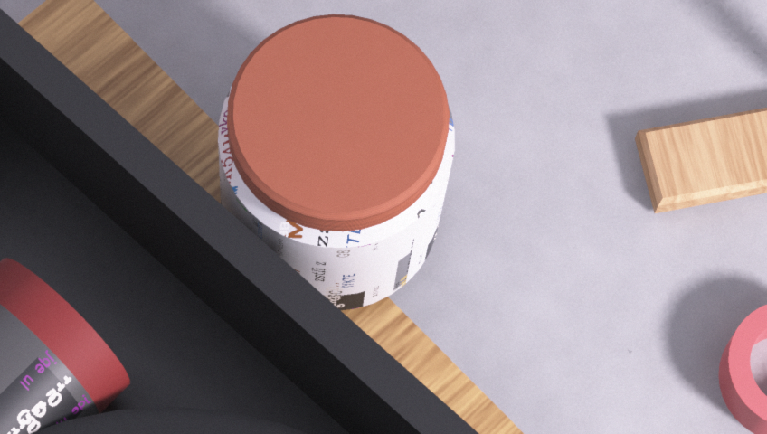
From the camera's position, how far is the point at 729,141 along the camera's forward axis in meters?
0.860

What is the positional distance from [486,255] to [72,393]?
0.166 meters

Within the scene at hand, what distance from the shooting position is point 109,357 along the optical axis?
30.67 inches

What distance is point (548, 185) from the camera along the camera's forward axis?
0.863m

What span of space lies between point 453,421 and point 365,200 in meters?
0.076

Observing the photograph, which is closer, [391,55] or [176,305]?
[391,55]

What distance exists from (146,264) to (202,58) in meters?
0.084

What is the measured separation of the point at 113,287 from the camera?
2.749 feet

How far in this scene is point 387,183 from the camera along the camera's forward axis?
0.759 meters

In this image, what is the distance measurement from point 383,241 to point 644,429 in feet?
0.420

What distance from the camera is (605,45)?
0.884 m

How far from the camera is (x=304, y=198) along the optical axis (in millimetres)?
755

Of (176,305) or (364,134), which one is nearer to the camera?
(364,134)

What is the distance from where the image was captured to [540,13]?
34.92 inches

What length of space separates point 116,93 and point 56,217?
54 millimetres

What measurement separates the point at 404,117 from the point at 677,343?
148mm

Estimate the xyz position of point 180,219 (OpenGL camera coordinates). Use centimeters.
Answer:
(-6.7, -0.1, -77.3)

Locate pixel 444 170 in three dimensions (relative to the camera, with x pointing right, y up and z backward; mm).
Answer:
(20, 15, -781)

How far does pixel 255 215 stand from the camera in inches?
30.46

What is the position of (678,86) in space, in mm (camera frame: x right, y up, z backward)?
(110, 49, -880)

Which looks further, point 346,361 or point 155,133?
point 155,133
